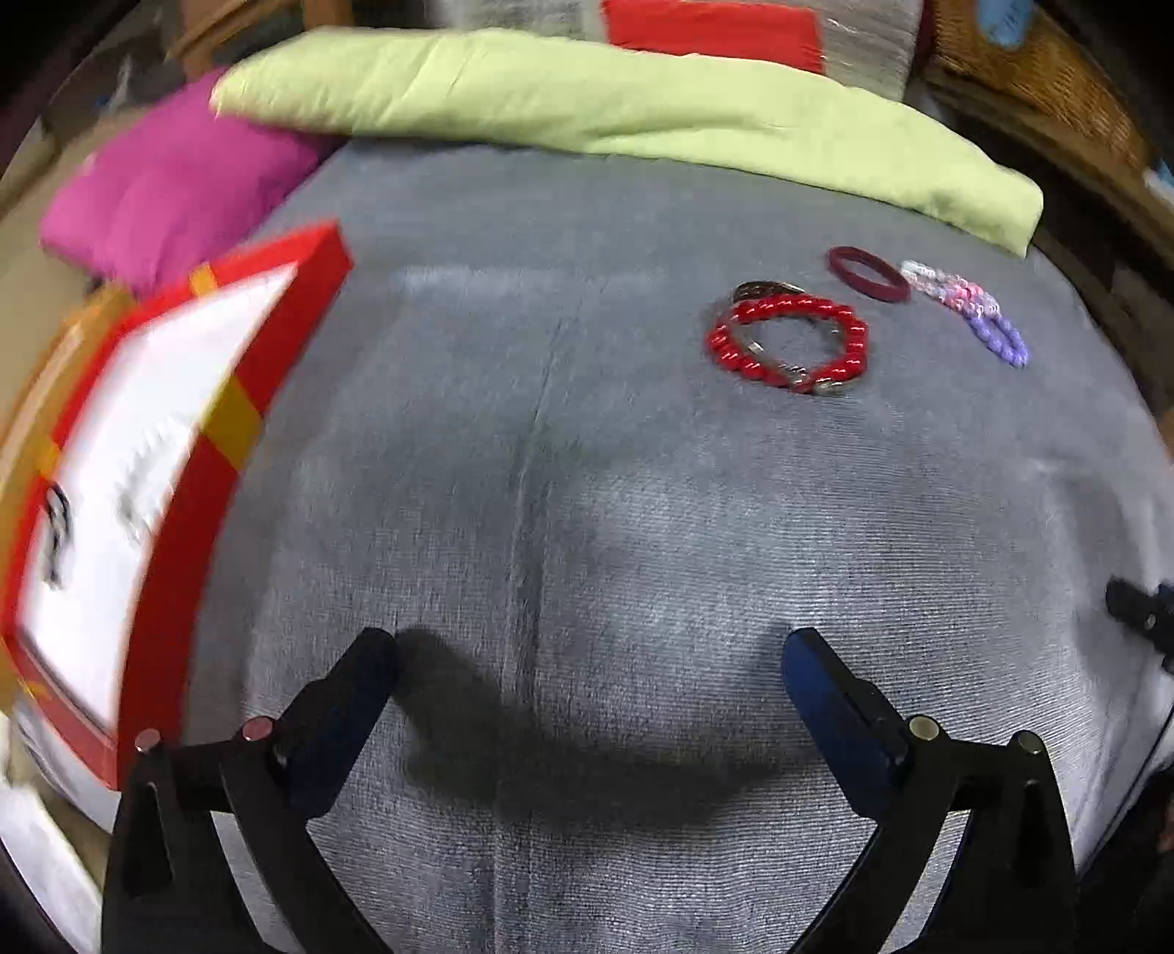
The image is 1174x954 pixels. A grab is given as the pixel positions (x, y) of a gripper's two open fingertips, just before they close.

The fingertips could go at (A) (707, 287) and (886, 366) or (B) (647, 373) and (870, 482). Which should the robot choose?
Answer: A

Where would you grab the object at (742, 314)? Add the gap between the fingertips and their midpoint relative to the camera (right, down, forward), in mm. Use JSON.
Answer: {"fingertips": [[716, 291], [875, 390]], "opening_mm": 80, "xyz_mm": [86, -69, 163]}

